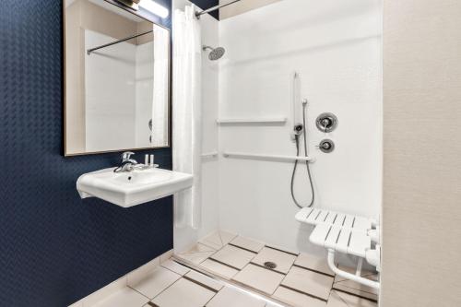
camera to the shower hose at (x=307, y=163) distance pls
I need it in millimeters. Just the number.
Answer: 2162
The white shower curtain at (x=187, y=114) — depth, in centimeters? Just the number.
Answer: 205.7
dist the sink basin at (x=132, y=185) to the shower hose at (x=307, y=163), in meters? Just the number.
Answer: 1.299
